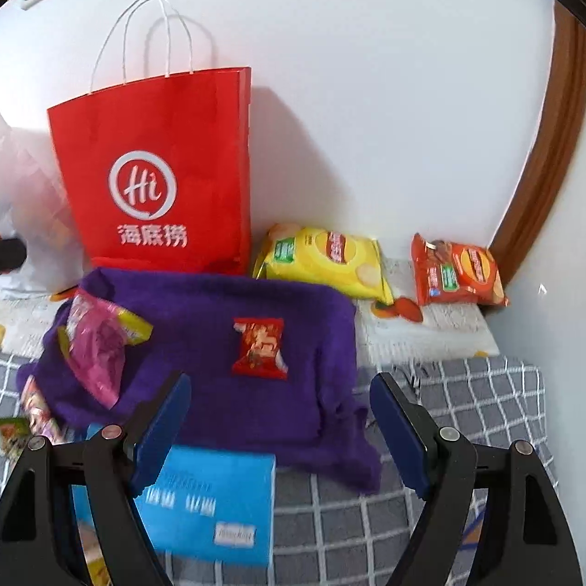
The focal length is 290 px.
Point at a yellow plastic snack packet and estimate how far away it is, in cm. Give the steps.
Pixel: (317, 256)
Edge pixels: (262, 248), (382, 272)
Span in the image = √((382 − 262)² + (272 − 248)²) = 122 px
Actual span ≈ 16.9 cm
Distance = focal length × actual span ÷ span in the image = 290 × 16.9 ÷ 122 = 40.2 cm
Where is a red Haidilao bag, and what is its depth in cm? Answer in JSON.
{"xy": [153, 156], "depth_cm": 23.9}
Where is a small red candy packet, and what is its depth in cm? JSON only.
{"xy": [260, 358], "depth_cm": 28.4}
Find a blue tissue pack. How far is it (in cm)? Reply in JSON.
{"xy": [207, 507], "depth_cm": 14.7}
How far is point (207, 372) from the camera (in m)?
0.28
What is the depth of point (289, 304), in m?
0.34
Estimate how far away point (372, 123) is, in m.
0.31
